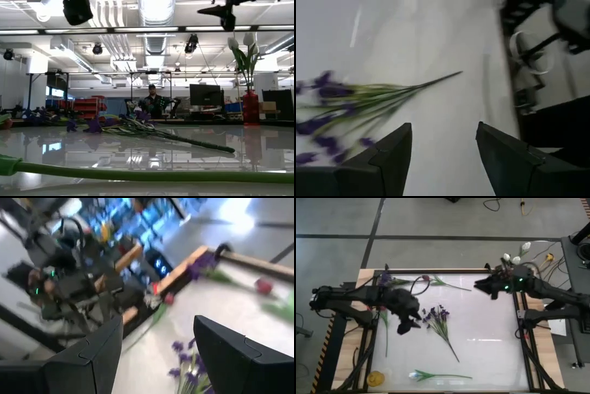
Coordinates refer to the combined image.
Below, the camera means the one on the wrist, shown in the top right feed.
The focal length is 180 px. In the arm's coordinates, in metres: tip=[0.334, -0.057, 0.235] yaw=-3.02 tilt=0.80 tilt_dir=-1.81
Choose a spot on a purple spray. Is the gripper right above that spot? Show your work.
Purple spray: pixel (341, 109)
Going straight down, the gripper lands at: (392, 157)
Gap right in the image ≈ -0.095 m
Gap up in the image ≈ 0.077 m
Image right, in the arm's axes = (cos(yaw), sin(yaw)) = (cos(-3.02), sin(-3.02)) = (-0.993, -0.121)
Image up, in the arm's axes = (-sin(yaw), cos(yaw)) = (0.121, -0.993)
Move = gap right × image right + gap up × image up = -0.095 × (-0.993, -0.121) + 0.077 × (0.121, -0.993) = (0.104, -0.065) m
Target = tip + move = (0.334, -0.057) + (0.104, -0.065) = (0.438, -0.122) m
Length of the move = √(0.104² + (-0.065)²) = 0.123 m
Lined up (within 0.02 m)? 0.123 ≥ 0.02, so no
